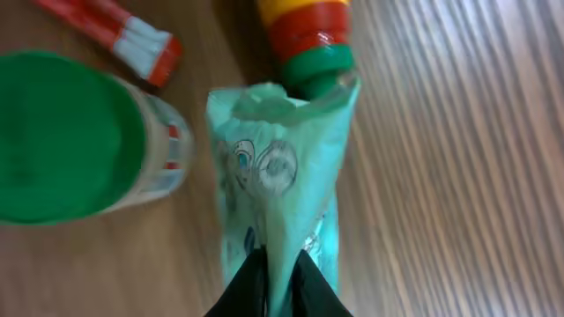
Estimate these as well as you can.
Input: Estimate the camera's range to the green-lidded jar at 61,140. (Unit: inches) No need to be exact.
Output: Roughly 4 in from the viewpoint.
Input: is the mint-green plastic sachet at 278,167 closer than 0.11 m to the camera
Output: yes
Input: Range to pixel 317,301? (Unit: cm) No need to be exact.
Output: Somewhere near 6 cm.
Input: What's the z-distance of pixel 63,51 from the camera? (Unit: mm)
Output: Close to 194 mm.
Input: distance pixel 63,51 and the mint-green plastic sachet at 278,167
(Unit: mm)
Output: The distance is about 208 mm.
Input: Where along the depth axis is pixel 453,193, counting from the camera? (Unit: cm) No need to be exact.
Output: It's about 18 cm away.
